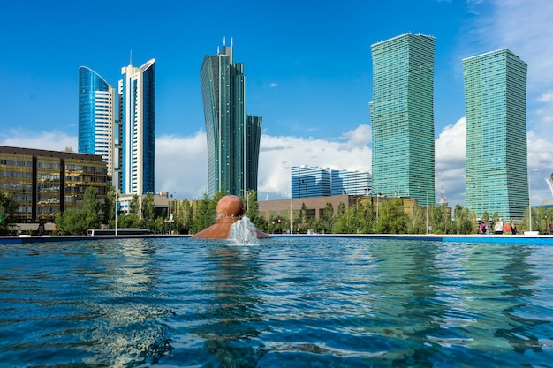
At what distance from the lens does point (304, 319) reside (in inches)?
277

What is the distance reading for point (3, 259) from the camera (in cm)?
1983

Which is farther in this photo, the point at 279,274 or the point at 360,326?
the point at 279,274

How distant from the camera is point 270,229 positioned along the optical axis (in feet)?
250

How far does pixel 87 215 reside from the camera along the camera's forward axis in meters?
63.3

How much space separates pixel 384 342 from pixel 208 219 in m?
58.7

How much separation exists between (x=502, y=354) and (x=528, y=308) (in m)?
3.09

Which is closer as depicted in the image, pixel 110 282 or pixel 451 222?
pixel 110 282

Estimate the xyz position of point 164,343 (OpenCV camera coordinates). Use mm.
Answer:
(-1322, 1891, 5723)

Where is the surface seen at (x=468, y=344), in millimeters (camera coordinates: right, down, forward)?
(2260, 1891, 5691)

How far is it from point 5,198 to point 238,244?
45.9 metres

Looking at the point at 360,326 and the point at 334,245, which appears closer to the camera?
the point at 360,326

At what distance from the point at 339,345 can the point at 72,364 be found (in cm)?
292

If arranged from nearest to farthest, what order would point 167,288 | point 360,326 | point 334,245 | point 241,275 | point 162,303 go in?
point 360,326 < point 162,303 < point 167,288 < point 241,275 < point 334,245

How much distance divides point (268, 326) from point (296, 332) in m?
0.50

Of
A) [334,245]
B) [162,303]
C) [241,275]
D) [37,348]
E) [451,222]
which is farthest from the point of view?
[451,222]

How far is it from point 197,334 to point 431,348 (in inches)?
113

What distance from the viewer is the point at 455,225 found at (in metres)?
71.4

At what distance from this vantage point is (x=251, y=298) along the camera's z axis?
881 cm

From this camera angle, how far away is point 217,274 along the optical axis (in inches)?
510

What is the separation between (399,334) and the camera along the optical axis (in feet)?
20.3

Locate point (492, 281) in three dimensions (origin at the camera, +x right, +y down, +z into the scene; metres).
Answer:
(5.15, 2.32, 11.53)

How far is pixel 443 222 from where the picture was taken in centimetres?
6900
